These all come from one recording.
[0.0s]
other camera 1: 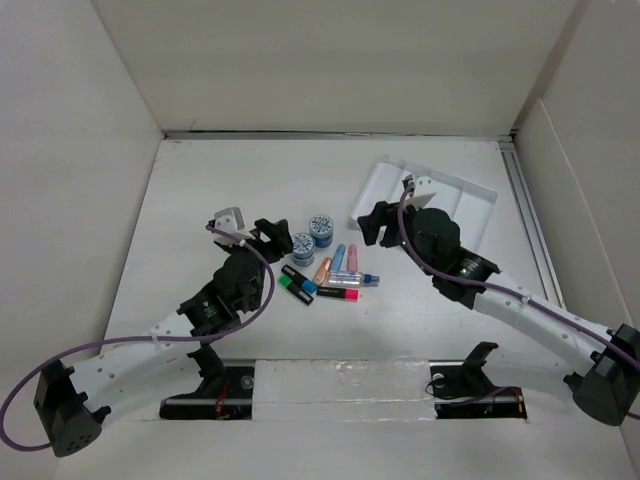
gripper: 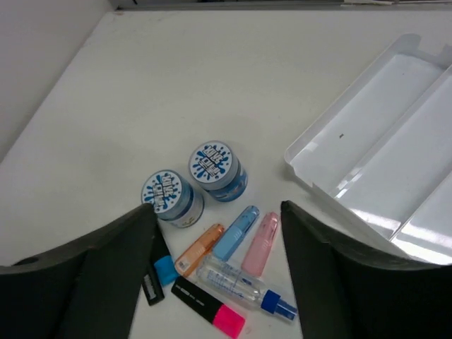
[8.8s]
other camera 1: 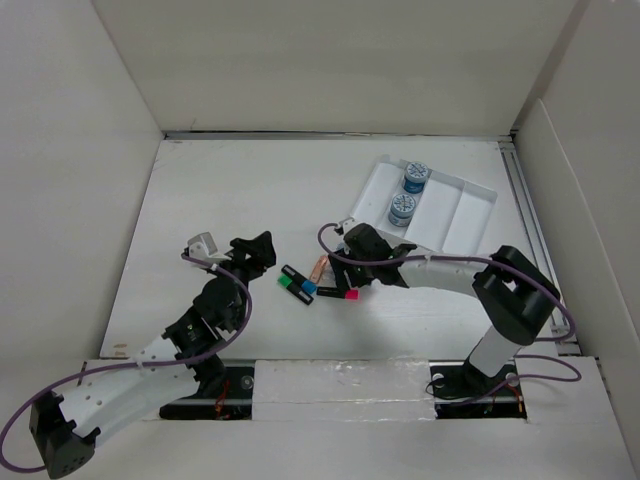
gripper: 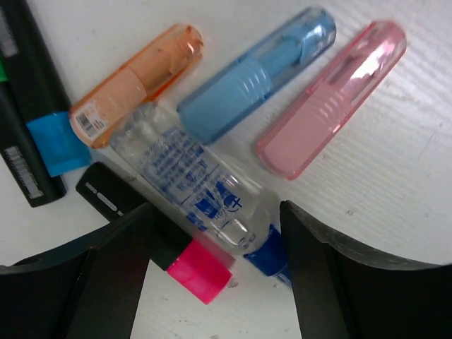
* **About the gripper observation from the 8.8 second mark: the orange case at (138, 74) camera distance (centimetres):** 13.7
